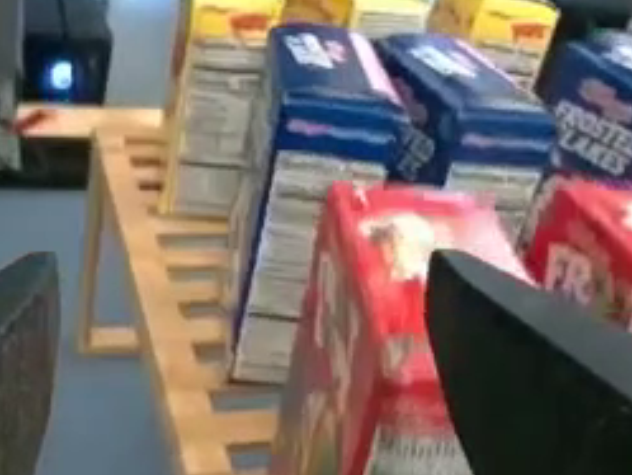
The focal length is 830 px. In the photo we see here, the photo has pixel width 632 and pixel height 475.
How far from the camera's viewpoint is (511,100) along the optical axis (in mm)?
295

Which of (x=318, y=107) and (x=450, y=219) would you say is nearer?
(x=450, y=219)

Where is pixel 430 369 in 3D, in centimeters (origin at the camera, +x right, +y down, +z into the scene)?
(2.1, 2.5, 16.9)

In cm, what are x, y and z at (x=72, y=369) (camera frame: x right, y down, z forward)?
(-16.2, 8.8, 54.5)

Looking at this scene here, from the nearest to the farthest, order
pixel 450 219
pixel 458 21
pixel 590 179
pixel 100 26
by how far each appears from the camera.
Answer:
pixel 450 219, pixel 590 179, pixel 458 21, pixel 100 26

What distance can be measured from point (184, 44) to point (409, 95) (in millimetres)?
116

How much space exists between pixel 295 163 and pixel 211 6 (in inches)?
4.55

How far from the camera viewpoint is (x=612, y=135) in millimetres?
358

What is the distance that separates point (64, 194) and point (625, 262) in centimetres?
59.2

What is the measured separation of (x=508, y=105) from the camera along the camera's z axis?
293 mm

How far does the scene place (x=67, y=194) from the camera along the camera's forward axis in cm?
73.0

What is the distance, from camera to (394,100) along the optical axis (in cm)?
27.5

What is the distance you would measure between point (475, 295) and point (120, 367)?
1.605 feet

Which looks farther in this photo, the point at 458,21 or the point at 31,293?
the point at 458,21

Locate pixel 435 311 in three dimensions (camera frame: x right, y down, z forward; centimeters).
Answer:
(1.5, 0.9, 11.1)

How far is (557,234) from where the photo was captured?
253 mm

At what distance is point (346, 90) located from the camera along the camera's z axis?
26.9cm

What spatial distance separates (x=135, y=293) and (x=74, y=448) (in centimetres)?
17.5

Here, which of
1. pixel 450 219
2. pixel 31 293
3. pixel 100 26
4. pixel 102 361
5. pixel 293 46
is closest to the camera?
pixel 31 293

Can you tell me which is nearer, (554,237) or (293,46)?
(554,237)

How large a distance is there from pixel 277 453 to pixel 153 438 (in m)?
0.277

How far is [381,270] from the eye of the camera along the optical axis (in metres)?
0.186

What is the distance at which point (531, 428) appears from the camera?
0.089m
